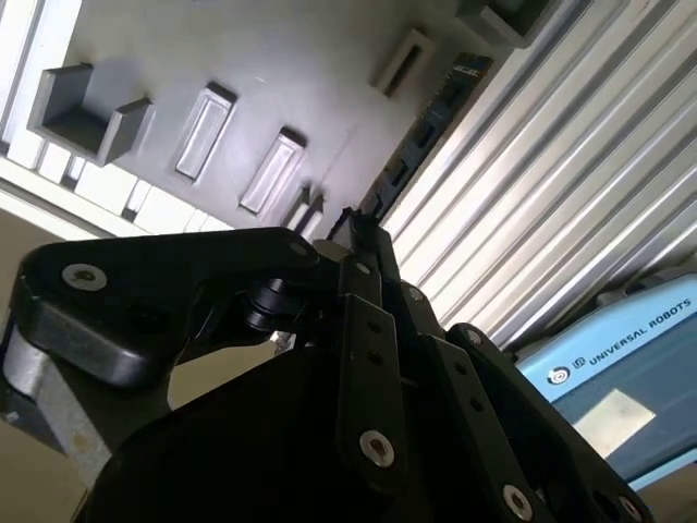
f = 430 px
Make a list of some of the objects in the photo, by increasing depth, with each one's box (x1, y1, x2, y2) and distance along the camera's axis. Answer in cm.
gray open box: [28, 64, 151, 167]; 22.7 cm
silver metal bar: [175, 83, 236, 181]; 24.2 cm
silver metal bar: [241, 129, 304, 215]; 25.9 cm

